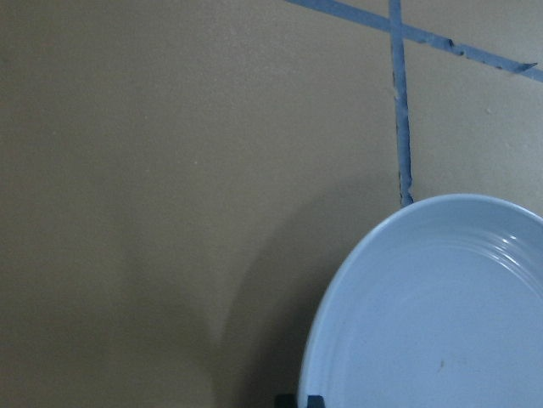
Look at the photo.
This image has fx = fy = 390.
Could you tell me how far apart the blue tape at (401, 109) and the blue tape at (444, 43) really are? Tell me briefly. About 6.6 cm.
